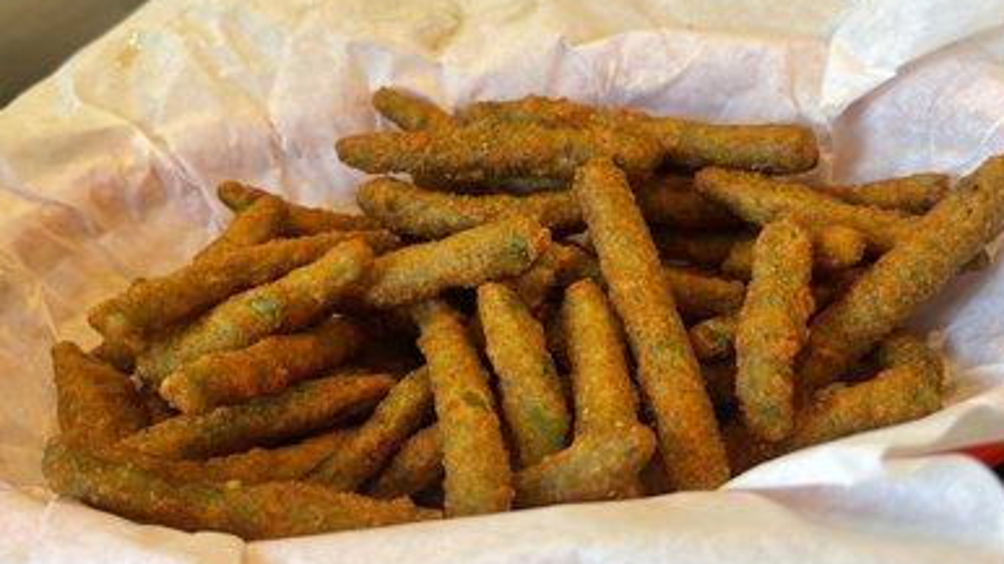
<question>The breaded green bean at column 214, row 497, length end to end (inches)? Leave out the unit.</question>
<answer>3.5</answer>
